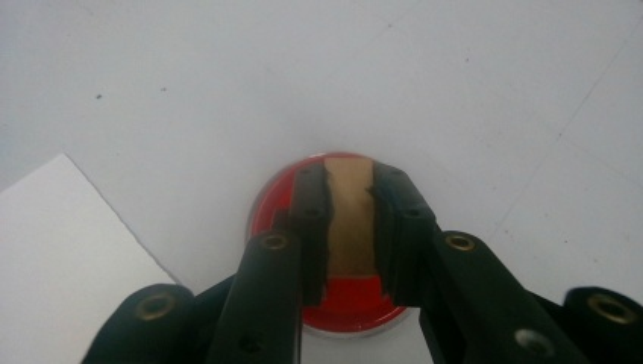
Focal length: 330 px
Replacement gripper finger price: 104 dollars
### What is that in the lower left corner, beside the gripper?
It's a flat, plain white piece that looks like a sheet of paper or board.

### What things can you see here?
I can see a dark gripper, a tan rectangular piece, a round red object, and a white sheet or board on a pale surface.

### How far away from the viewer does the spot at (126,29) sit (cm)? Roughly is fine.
20

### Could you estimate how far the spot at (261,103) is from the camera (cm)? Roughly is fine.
18

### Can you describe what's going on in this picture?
A dark robotic gripper is reaching down over a pale, slightly scuffed surface, with a tan rectangular piece between its fingers. Beneath it is a round red object with a clear-looking rim. A plain white sheet or board lies off to one side.

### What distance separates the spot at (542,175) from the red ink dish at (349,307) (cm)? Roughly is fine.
13

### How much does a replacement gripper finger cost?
A replacement gripper finger costs 104 dollars.

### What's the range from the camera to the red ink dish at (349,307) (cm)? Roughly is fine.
13

